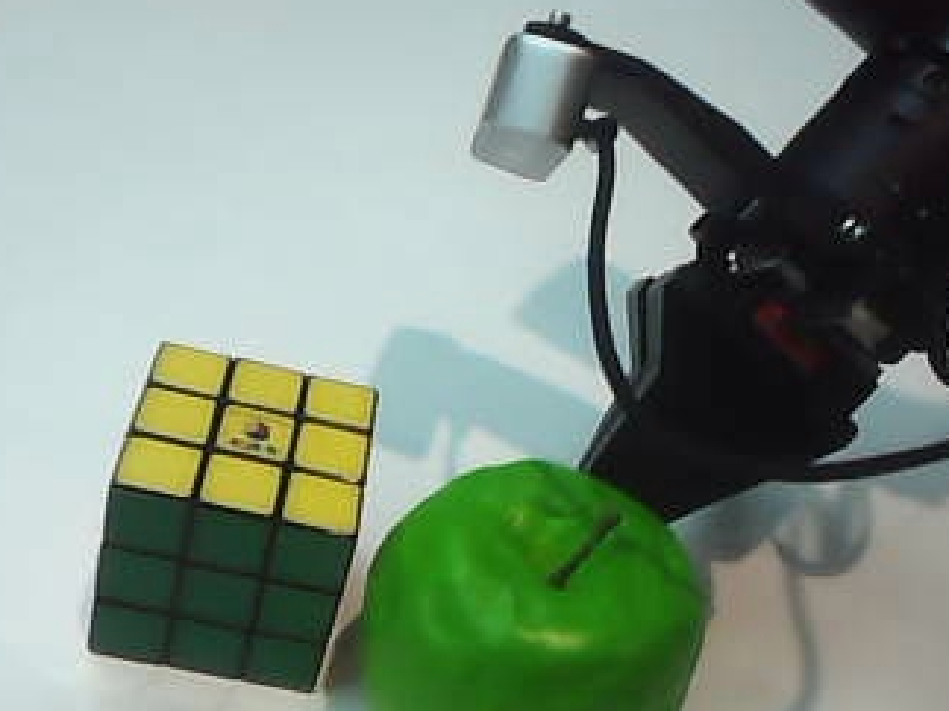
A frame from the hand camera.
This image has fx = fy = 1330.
**Suppose this picture is shown in an ordinary, unmirrored preview. Does the apple appear on the left or right side of the cube seen at (236, 486)?
a. right
b. left**
a

**A tray lid slides in from the camera's right side. Which is hidden first: the cube seen at (236, 486) or the apple?
a. the apple
b. the cube**
a

